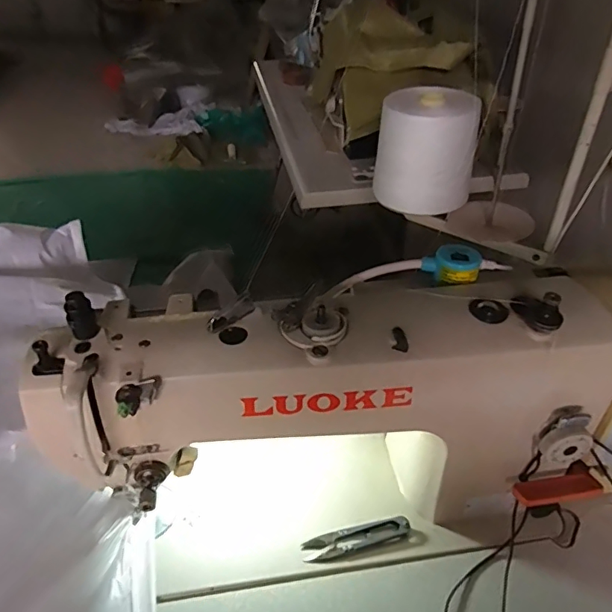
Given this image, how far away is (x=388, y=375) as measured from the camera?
0.369 metres

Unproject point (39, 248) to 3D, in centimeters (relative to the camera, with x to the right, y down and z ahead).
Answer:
(-40.2, -8.6, 76.2)

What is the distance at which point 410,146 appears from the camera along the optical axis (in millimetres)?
749

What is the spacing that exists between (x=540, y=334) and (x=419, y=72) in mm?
847

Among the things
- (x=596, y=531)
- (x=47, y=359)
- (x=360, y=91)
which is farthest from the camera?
(x=360, y=91)

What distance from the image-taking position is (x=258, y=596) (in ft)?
1.452

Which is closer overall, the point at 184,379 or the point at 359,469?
the point at 184,379

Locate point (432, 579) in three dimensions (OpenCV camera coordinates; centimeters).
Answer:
(11.3, 24.4, 45.0)

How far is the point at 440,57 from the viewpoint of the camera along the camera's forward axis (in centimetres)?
102.9

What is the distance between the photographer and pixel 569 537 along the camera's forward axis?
19.07 inches

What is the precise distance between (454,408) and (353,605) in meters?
0.198

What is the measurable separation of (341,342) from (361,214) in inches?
68.82

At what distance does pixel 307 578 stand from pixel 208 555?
95mm

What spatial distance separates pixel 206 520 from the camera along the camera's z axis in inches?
19.67

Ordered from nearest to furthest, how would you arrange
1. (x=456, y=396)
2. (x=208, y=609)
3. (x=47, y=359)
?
(x=47, y=359) < (x=456, y=396) < (x=208, y=609)

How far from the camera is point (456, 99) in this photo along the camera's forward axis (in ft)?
2.451

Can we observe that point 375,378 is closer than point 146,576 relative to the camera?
Yes

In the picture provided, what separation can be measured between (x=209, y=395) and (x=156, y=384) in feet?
0.127

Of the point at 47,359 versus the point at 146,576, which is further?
the point at 146,576

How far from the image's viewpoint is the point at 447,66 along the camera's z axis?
1.037 metres

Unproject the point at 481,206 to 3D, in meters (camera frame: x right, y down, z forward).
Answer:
(0.283, -0.160, 0.812)

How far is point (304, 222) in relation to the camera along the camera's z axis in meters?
2.194

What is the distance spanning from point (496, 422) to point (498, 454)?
46 millimetres
